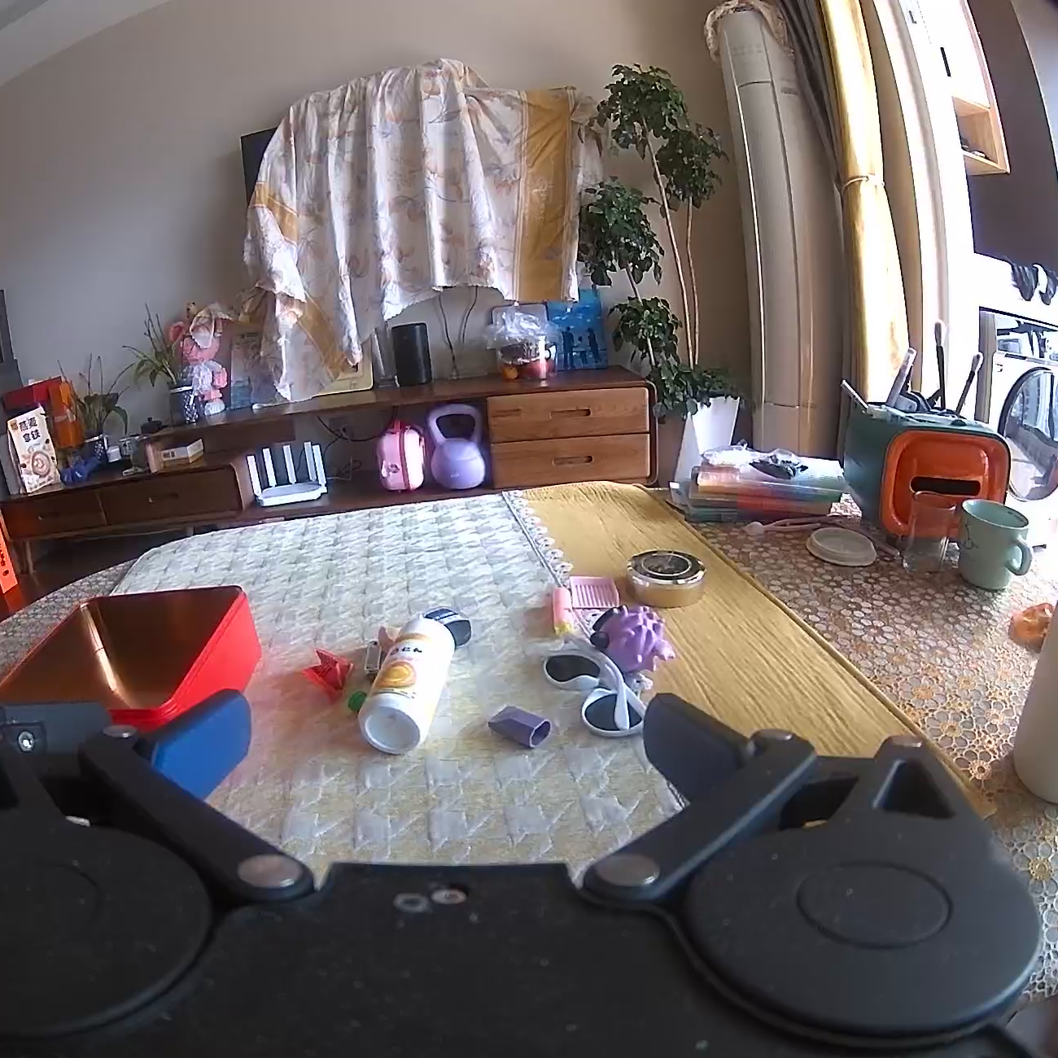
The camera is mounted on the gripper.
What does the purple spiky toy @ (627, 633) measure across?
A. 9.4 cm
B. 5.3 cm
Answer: B
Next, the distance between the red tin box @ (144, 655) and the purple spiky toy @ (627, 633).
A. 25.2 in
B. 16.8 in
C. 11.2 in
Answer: B
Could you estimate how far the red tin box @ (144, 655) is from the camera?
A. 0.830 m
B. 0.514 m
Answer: B
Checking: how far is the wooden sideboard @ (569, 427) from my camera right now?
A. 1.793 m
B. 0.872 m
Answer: A
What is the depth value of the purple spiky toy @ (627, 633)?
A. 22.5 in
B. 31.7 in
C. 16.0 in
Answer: C
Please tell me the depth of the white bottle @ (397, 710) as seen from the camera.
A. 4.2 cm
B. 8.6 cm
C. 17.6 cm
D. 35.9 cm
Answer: D
